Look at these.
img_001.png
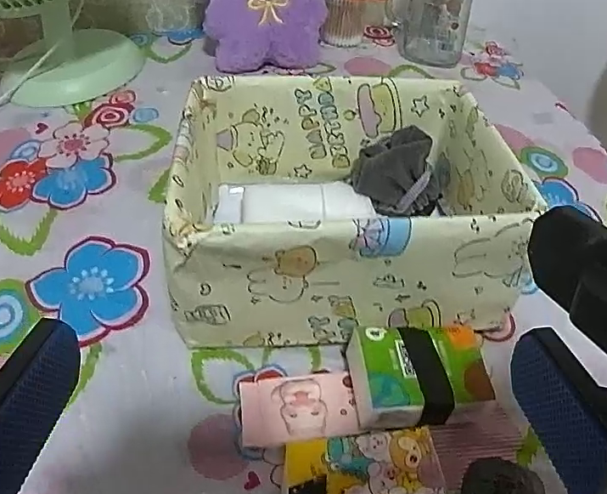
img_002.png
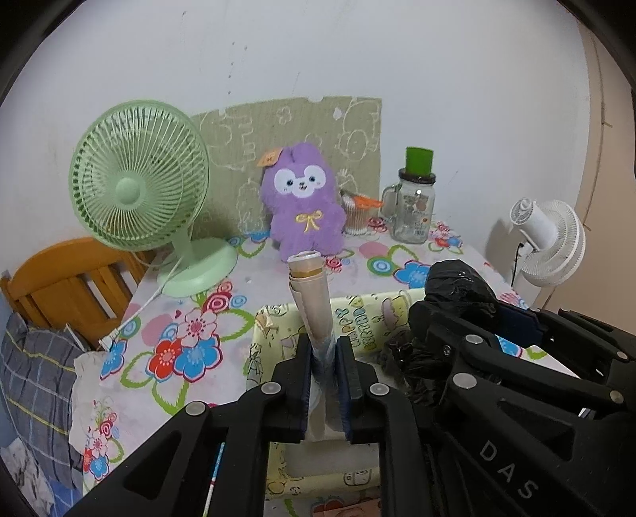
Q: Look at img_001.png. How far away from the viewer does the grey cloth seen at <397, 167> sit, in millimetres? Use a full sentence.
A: The grey cloth seen at <397, 167> lies at roughly 350 millimeters from the camera.
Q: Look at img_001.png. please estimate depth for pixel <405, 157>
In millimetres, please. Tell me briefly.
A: Looking through the camera, pixel <405, 157> is about 348 millimeters away.
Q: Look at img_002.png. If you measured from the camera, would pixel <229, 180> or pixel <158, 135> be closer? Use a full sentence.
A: Between pixel <229, 180> and pixel <158, 135>, the one closer to the camera is pixel <158, 135>.
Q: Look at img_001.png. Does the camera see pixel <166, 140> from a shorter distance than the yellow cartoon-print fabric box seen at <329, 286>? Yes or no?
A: No.
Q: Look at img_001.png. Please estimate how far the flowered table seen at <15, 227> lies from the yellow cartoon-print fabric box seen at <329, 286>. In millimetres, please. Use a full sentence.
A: The flowered table seen at <15, 227> and the yellow cartoon-print fabric box seen at <329, 286> are 256 millimeters apart.
